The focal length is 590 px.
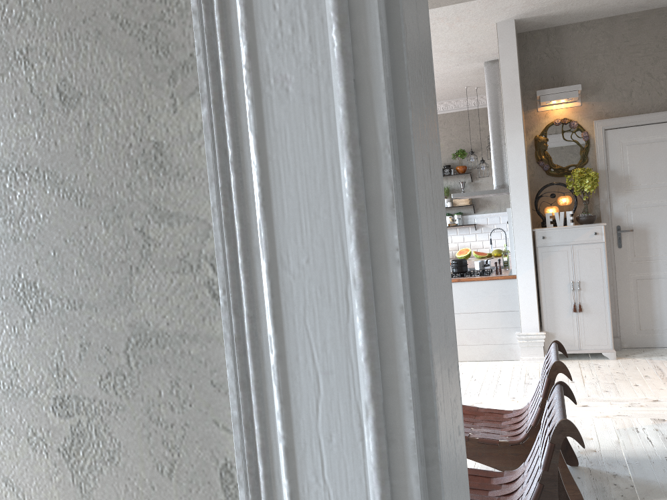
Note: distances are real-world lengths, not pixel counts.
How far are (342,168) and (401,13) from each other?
160mm

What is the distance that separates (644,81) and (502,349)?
9.71 feet

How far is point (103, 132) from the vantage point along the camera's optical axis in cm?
69

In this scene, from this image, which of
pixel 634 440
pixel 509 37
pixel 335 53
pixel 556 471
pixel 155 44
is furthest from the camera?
pixel 509 37

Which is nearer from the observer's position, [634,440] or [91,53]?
[91,53]

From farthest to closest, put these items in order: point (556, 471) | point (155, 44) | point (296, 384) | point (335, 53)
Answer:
1. point (556, 471)
2. point (155, 44)
3. point (296, 384)
4. point (335, 53)

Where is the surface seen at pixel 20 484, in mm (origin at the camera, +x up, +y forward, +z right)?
(-294, 759, -392)

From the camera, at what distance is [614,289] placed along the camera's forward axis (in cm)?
579

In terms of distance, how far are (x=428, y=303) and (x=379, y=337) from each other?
0.19ft

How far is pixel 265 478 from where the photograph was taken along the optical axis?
2.01ft

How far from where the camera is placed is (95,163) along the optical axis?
2.27ft

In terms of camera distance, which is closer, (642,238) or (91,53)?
(91,53)

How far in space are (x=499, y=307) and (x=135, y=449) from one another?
548cm

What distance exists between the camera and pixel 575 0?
5.21 metres

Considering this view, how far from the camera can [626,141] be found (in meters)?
5.71

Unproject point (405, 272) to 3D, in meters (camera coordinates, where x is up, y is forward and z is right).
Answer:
(-0.02, 0.57, 0.07)

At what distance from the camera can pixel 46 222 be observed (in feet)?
2.37

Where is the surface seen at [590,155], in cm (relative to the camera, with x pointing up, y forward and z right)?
(95, 585, 258)

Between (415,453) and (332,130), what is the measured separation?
32 cm

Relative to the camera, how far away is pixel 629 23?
5.66m

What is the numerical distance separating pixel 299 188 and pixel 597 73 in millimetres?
6079

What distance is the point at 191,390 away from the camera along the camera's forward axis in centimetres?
67

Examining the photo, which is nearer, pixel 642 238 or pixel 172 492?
pixel 172 492
